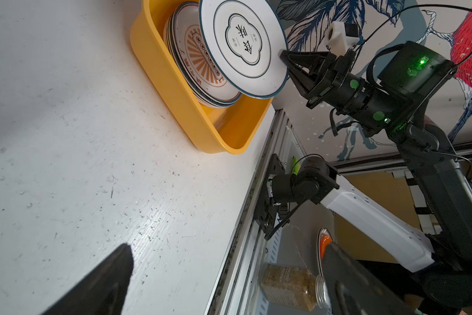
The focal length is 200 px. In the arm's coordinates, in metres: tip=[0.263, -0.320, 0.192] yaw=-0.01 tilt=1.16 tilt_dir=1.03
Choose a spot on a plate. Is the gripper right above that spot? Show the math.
Plate: pixel (207, 77)
Where the gripper would land: (89, 246)
Error right in the picture ≈ 0.107 m
Error up in the picture ≈ 0.246 m
Picture right, in the arm's axes = (cos(yaw), sin(yaw)) = (cos(-0.01), sin(-0.01)) = (1.000, -0.010)
Picture up, in the arm's axes = (-sin(yaw), cos(yaw)) = (0.010, 1.000)
Move = error right × picture right + error up × picture up = 0.107 × (1.000, -0.010) + 0.246 × (0.010, 1.000) = (0.109, 0.245) m
Target = tip + move = (0.263, -0.320) + (0.109, 0.245) = (0.372, -0.075) m
Length of the move = √(0.109² + 0.245²) = 0.268 m
Lined up (within 0.02 m)? 0.268 ≥ 0.02, so no
